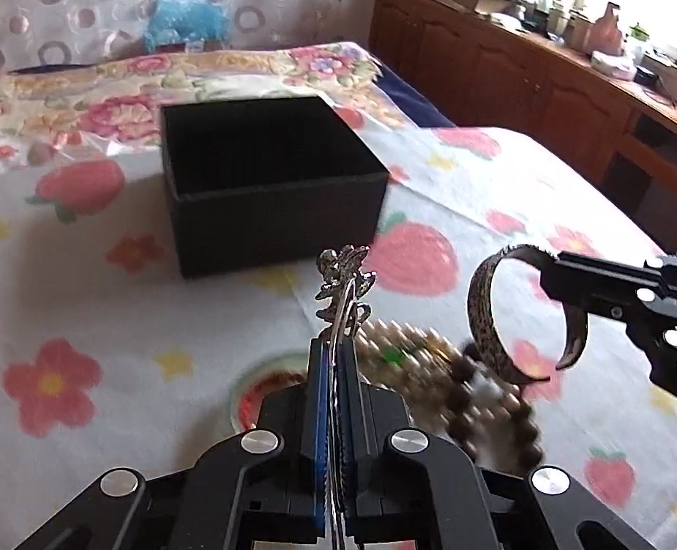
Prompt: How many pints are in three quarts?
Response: There are six pints in three quarts.

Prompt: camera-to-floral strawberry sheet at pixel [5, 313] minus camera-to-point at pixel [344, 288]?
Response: About 0.064 metres

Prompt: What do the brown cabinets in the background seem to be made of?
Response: They seem to be made of wood.

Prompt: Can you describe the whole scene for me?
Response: A black gripper holds a thin, ornate silvery item above a pile of beaded jewelry on a cloth printed with strawberries and flowers, while another gripper on the right holds a curved, cuff-like band. A black box sits on the cloth behind them. In the background are a flowered fabric and a row of brown cabinets with assorted items on top.

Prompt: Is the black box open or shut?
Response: The black box is open at the top.

